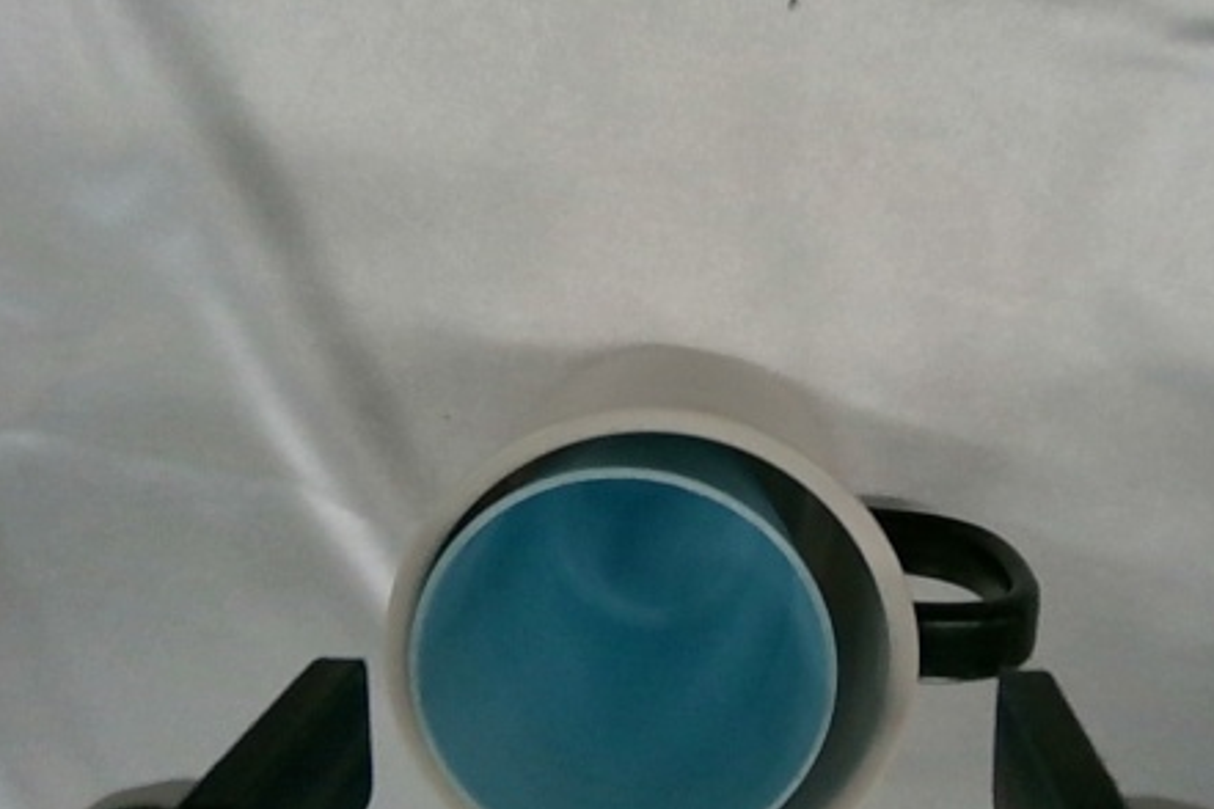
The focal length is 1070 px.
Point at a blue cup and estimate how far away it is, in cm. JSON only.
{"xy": [623, 639], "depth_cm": 24.8}
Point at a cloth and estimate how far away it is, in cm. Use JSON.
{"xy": [1077, 56], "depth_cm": 25.8}
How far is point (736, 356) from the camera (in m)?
0.27
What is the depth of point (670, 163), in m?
0.26
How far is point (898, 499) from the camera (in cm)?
27.2
